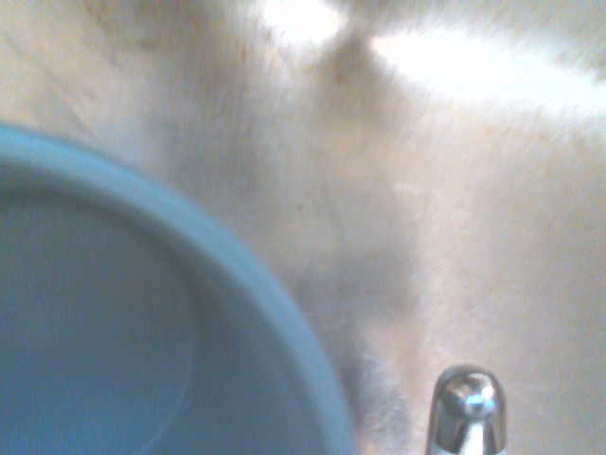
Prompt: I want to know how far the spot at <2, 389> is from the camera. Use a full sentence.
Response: The photo places the spot at <2, 389> at a depth of 12.5 centimetres.

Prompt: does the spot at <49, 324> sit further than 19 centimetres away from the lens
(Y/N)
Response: N

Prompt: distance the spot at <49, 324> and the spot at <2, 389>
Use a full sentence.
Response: A string stretched from the spot at <49, 324> to the spot at <2, 389> would measure 1.7 centimetres.

